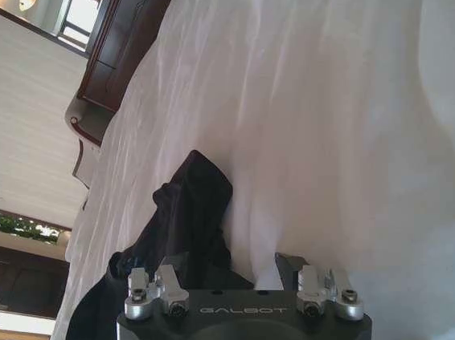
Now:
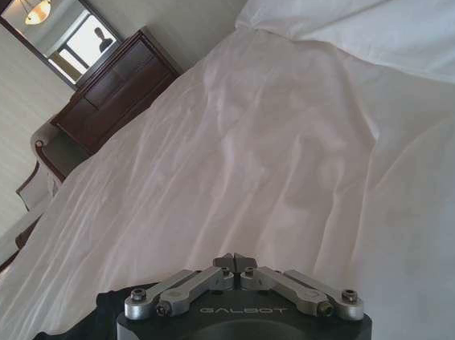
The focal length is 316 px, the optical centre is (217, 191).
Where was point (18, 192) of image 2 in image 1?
[75, 174]
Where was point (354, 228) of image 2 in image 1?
out of view
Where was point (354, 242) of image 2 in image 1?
out of view
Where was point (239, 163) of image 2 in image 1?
out of view
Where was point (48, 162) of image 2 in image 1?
[88, 136]
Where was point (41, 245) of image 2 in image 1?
[100, 195]
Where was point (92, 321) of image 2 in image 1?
[156, 219]
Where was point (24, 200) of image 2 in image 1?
[82, 180]
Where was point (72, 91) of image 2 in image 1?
[86, 60]
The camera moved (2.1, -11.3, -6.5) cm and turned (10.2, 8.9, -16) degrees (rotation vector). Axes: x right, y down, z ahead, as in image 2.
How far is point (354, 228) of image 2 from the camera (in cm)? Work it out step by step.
Same point in image 1: out of view, so can't triangulate
Depth by eye ≈ 26.6 cm
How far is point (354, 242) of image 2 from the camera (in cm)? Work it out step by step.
Same point in image 1: out of view, so can't triangulate
Depth by eye ≈ 25.5 cm
